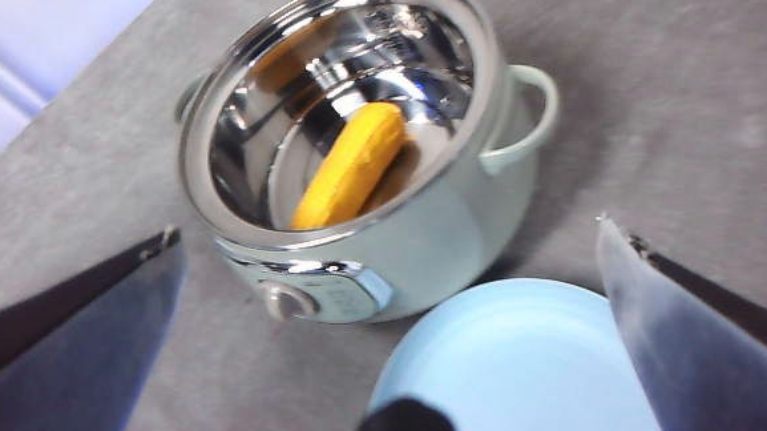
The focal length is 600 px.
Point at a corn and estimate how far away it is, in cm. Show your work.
Pixel: (348, 164)
Opposite edges: (327, 156), (375, 187)
Apparent size = √((375 - 327)² + (187 - 156)²) = 57 px
Physical size ≈ 4.3 cm
Distance from the camera = focal length · physical size / apparent size = 600 · 4.3 / 57 = 45.3 cm
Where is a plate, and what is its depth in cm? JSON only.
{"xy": [519, 370], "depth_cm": 38.3}
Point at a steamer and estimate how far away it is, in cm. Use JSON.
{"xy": [400, 250], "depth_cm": 35.7}
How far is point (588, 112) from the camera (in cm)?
49.0
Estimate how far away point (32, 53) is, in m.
1.29
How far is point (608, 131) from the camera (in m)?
0.47
